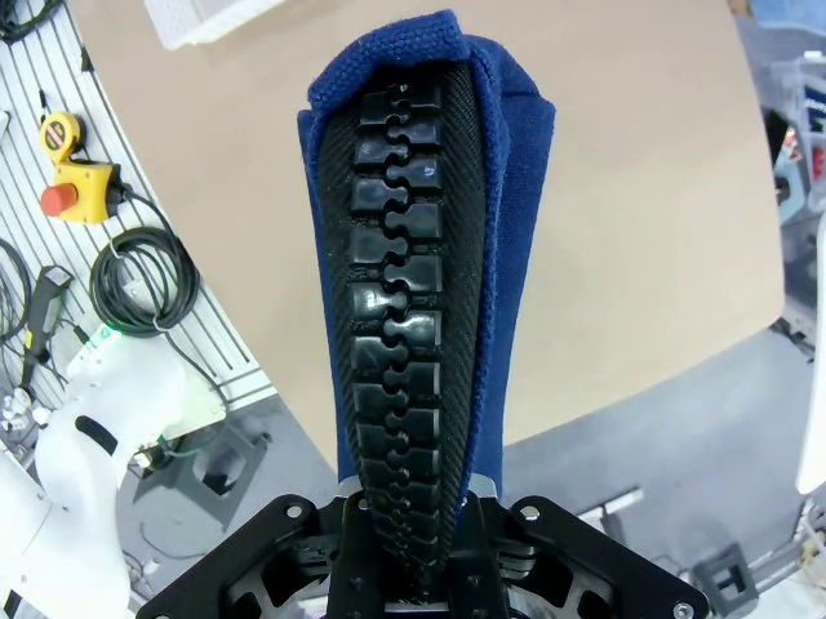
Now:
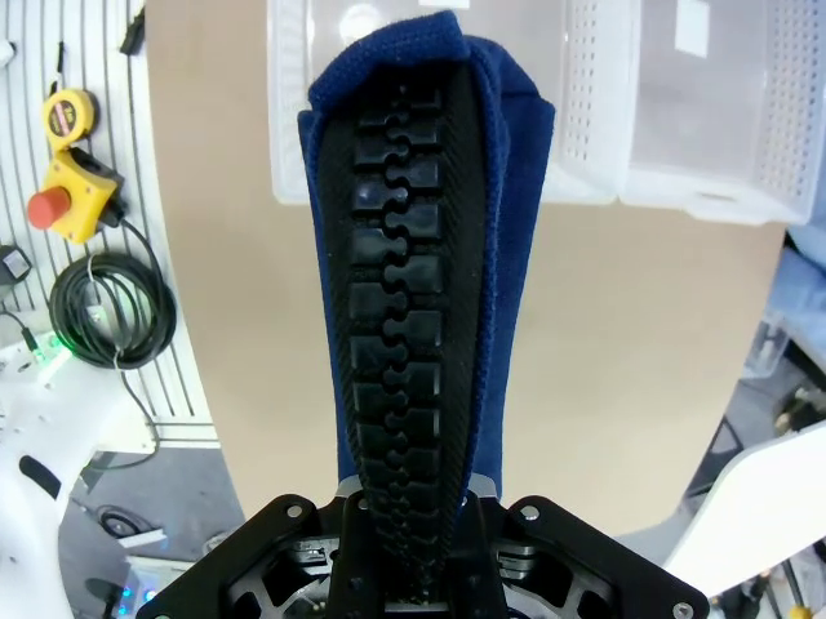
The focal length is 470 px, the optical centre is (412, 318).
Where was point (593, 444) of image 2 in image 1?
[626, 213]
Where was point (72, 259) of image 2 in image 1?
[99, 248]
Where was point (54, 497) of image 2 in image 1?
[111, 453]
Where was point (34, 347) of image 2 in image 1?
[86, 340]
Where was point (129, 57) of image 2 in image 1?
[92, 73]
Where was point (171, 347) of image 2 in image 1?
[202, 293]
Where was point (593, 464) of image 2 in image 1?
[643, 243]
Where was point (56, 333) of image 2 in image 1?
[104, 323]
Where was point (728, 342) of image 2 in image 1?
[711, 52]
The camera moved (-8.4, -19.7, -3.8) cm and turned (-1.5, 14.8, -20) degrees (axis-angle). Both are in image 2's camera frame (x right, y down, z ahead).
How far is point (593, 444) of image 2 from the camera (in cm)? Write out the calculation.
Match in image 1: (626, 213)
Lens distortion: too large to triangulate
Estimated depth ≈ 49.1 cm
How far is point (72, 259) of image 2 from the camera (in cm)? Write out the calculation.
Match in image 1: (99, 248)
Lens distortion: too large to triangulate
Estimated depth ≈ 46.0 cm
